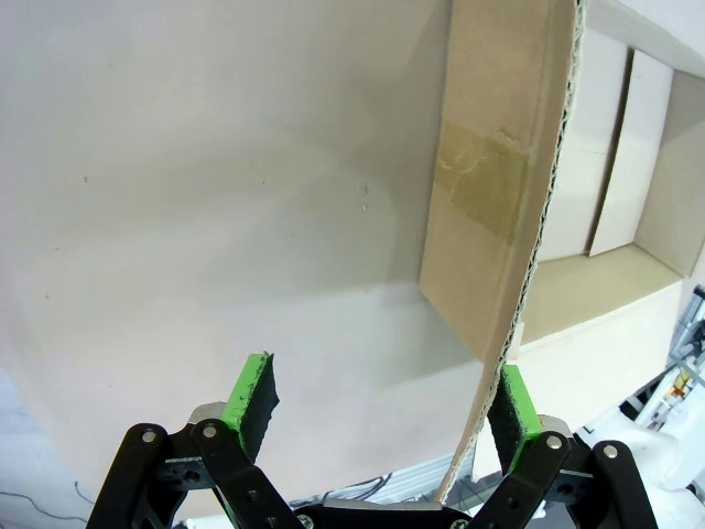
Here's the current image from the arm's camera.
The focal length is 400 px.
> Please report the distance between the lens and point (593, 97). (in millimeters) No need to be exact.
304 millimetres
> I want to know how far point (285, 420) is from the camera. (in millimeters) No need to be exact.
382 millimetres
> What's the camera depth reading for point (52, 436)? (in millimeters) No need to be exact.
291 millimetres
